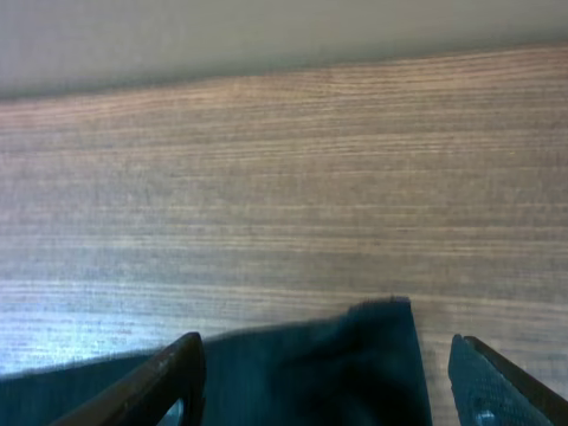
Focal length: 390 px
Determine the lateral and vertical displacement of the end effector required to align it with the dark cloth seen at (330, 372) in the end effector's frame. Left 0.2 centimetres / down 3.0 centimetres.
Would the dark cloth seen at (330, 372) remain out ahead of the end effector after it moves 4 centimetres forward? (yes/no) No.
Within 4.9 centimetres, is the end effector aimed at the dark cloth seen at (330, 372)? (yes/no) Yes.
